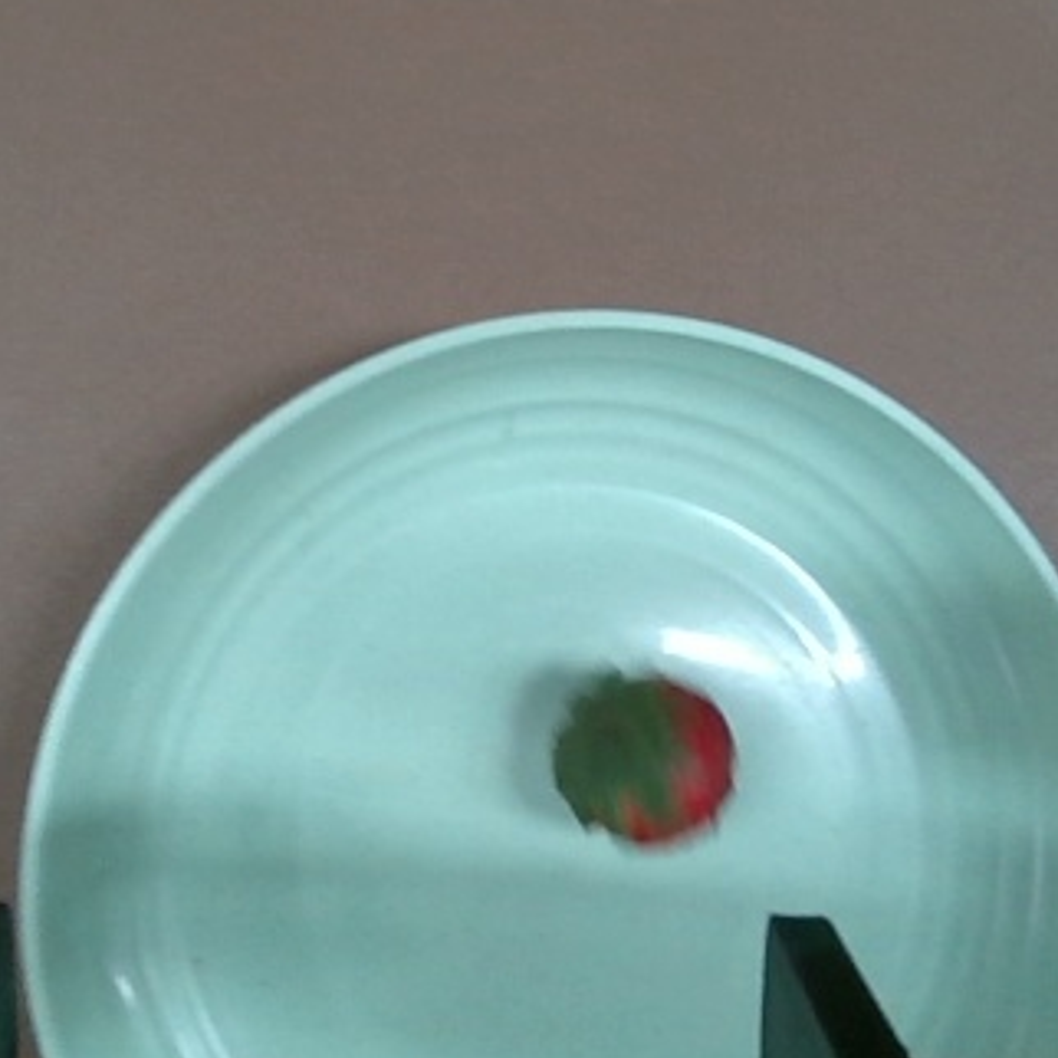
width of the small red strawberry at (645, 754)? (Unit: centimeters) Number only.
3
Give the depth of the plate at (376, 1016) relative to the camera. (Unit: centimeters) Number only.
24
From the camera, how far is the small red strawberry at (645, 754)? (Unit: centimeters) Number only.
23
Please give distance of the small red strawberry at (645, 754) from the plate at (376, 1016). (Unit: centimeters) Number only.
7
